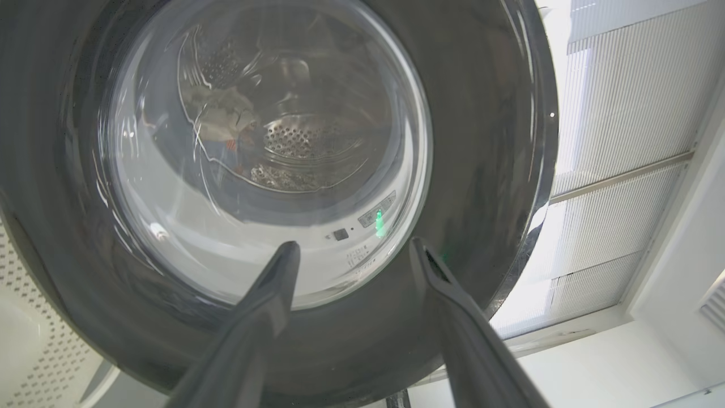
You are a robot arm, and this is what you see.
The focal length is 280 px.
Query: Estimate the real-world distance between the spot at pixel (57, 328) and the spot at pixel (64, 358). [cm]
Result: The vector from the spot at pixel (57, 328) to the spot at pixel (64, 358) has a length of 5.8 cm.
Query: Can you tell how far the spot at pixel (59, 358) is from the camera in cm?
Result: The picture puts the spot at pixel (59, 358) at a depth of 33.4 cm.
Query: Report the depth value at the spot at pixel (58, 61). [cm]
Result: The depth of the spot at pixel (58, 61) is 21.3 cm.
